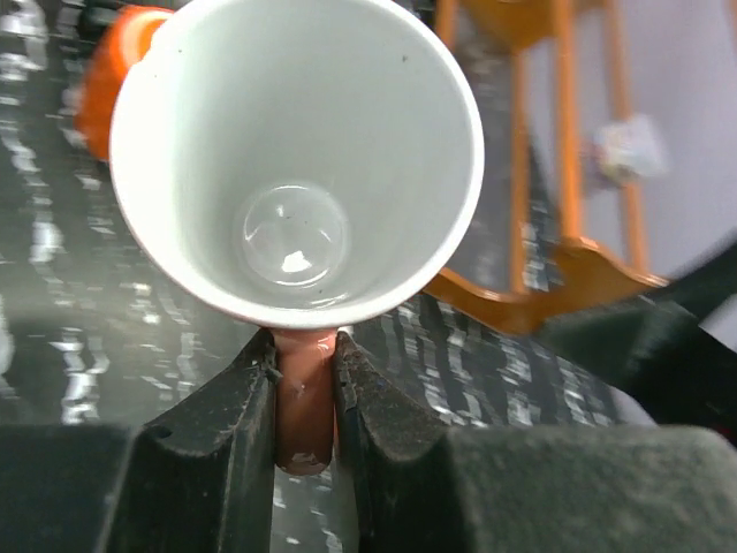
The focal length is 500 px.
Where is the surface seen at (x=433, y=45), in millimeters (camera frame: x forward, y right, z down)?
(116, 14, -53)

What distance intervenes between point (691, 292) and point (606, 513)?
26.9 centimetres

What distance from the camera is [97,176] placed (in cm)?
33.2

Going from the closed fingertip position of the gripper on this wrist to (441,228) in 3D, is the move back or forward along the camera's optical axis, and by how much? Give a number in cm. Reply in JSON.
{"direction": "back", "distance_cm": 3.6}

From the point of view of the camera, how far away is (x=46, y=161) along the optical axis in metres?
0.311

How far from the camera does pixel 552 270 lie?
0.757m

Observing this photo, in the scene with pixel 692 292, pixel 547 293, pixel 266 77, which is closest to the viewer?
pixel 266 77

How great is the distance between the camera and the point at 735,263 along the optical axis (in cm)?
26.2

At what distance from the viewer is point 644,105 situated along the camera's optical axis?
73.4 cm

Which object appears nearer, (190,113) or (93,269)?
(190,113)

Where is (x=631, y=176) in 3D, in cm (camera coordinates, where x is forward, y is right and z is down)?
(48.4, 23.9, -9.1)

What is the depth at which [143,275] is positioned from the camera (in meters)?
0.338

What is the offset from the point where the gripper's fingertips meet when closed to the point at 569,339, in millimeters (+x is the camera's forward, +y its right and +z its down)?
(106, 116, 12)

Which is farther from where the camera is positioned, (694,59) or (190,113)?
(694,59)

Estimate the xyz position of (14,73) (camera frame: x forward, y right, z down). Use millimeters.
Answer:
(310, -239, -138)

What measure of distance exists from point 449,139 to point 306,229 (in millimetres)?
57

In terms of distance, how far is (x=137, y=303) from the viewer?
1.084 feet

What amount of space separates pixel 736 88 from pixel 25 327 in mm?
806

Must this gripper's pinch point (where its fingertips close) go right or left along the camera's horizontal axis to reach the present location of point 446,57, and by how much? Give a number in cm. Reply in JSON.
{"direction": "right", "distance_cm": 3.7}

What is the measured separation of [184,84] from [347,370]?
0.075 m

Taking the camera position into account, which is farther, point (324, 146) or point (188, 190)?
point (324, 146)

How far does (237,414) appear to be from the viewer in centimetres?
8.1

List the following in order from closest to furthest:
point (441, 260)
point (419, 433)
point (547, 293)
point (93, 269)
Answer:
point (419, 433)
point (441, 260)
point (93, 269)
point (547, 293)

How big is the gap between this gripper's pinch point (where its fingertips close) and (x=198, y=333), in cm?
23.5

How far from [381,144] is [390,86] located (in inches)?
0.60

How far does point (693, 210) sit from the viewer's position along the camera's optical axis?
0.712 m

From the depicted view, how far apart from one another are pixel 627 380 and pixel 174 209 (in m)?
0.252
